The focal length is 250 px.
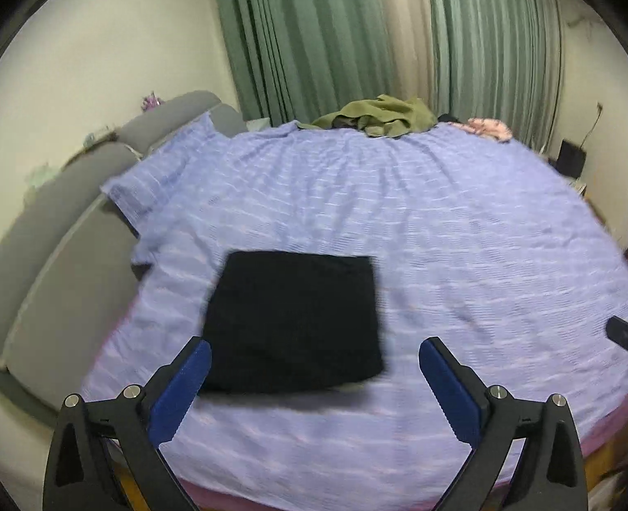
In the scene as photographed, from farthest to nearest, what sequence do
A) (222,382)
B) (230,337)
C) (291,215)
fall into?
(291,215), (230,337), (222,382)

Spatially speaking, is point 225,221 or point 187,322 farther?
point 225,221

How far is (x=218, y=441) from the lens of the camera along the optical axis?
324 millimetres

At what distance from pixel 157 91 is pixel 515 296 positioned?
1928 millimetres

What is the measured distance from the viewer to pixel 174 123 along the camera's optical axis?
91.9 centimetres

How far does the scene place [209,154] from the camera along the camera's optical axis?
871 millimetres

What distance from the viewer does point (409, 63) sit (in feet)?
5.18

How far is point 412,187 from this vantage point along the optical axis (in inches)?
29.52

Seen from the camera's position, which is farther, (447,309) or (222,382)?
(447,309)

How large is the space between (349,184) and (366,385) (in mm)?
617

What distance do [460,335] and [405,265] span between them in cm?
20.5

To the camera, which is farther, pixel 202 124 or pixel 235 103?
pixel 235 103

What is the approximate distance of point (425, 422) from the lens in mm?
322

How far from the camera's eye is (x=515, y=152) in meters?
1.02

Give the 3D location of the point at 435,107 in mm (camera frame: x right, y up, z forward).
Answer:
(1099, 1367, 1827)

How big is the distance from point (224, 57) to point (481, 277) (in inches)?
100.90

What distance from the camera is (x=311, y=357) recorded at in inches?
14.00

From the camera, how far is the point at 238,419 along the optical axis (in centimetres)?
35.8

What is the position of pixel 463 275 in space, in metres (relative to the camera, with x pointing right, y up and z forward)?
(0.340, -0.043, 0.505)

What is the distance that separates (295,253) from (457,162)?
82.1 centimetres

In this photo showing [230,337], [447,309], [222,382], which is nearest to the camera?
[222,382]

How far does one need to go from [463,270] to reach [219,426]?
1.980 ft

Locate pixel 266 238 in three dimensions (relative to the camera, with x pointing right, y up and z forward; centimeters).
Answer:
(-12.1, 4.2, 63.4)
